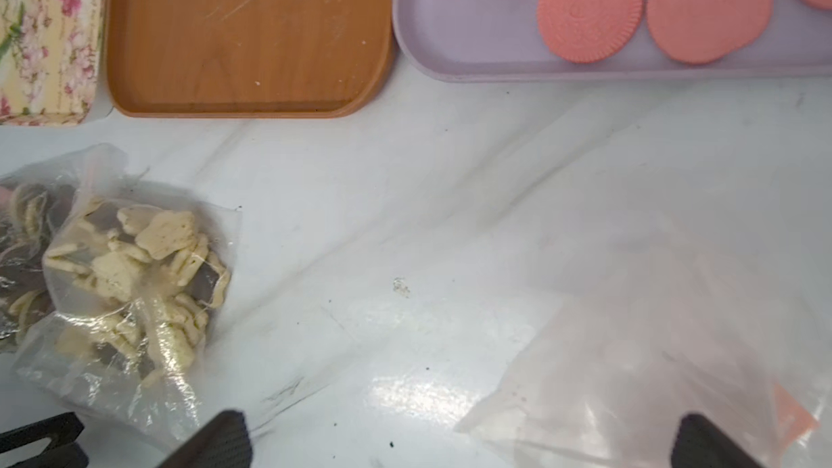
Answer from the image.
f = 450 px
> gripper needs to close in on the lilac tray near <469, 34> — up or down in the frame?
up
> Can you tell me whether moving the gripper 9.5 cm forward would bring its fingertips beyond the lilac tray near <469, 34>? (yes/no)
no
